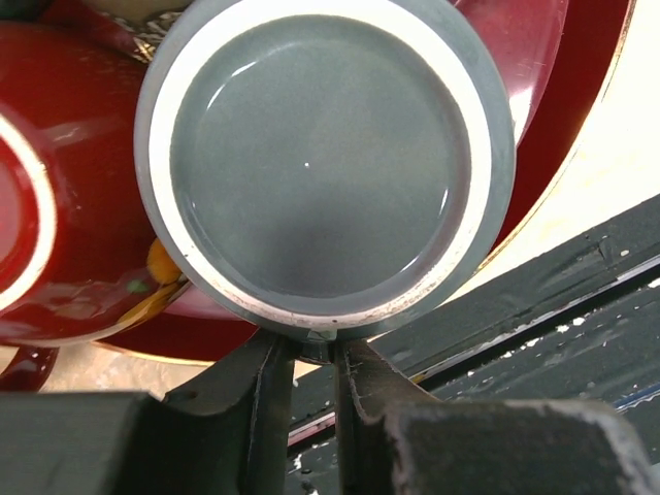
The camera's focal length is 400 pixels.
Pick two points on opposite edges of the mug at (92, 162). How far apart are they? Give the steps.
Real size ≈ 9.0 cm
Opposite edges: (92, 44), (92, 339)
Apparent size = 339 - 44 = 295 px
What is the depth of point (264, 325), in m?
0.105
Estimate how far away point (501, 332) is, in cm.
21.3
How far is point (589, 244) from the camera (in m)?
0.198
